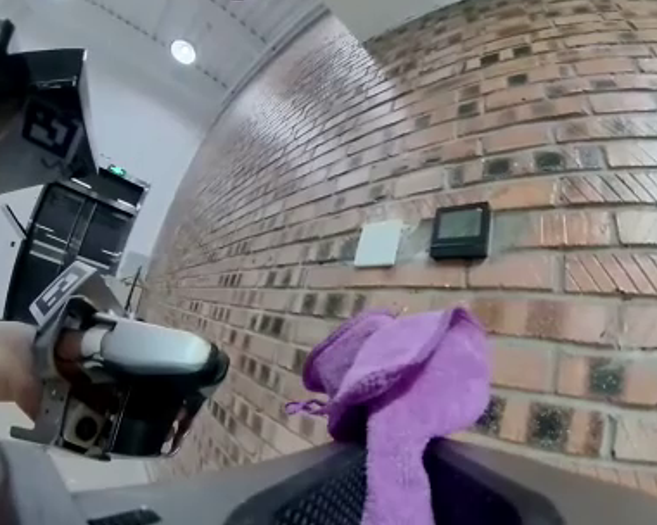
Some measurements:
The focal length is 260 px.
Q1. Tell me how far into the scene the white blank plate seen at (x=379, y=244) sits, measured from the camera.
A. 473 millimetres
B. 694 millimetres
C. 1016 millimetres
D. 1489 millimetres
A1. A.

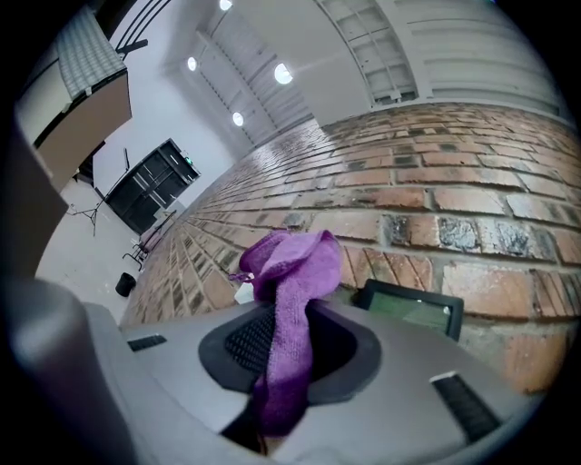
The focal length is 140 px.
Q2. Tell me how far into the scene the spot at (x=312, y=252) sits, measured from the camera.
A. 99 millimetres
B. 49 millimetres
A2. A.

